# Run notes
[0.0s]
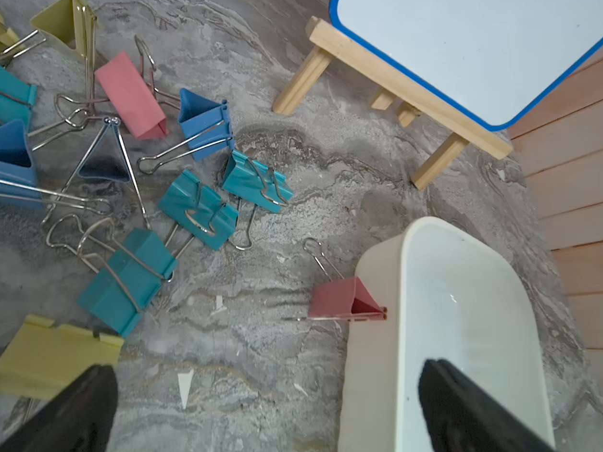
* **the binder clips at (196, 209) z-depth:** 0.21 m
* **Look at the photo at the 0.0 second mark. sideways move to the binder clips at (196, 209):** 0.05 m to the left
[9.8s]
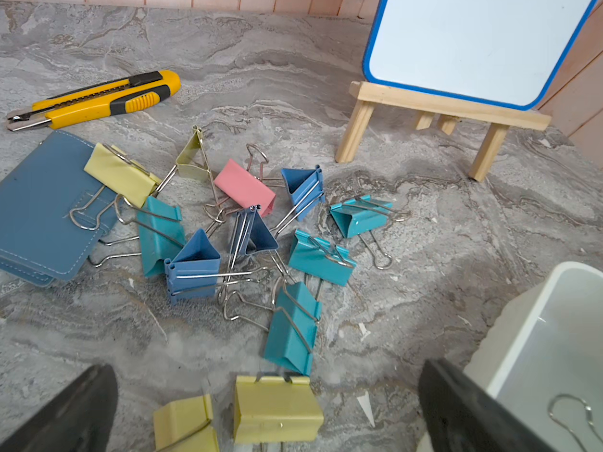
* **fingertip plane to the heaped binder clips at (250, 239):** 0.13 m
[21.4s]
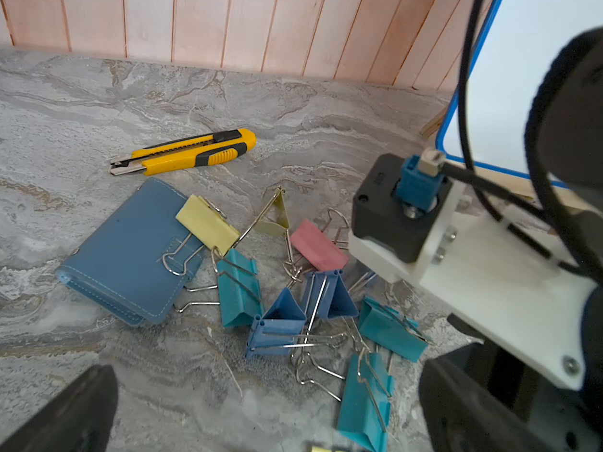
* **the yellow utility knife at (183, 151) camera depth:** 0.32 m
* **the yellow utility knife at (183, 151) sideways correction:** 0.08 m to the left
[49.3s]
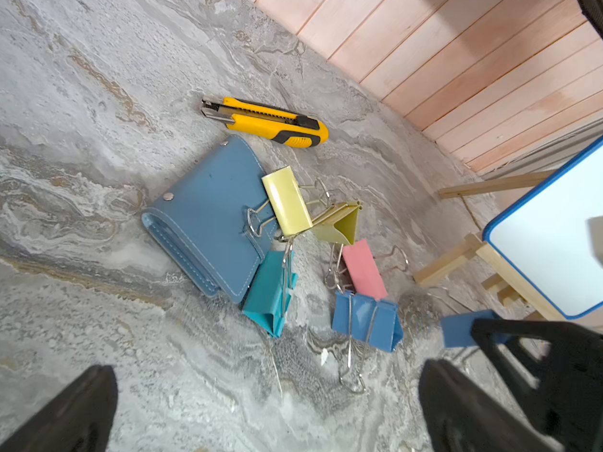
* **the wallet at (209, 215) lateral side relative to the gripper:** left
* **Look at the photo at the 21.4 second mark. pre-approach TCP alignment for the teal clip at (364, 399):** 0.06 m to the right; 0.13 m down
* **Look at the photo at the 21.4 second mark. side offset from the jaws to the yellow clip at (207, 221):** 0.05 m to the left
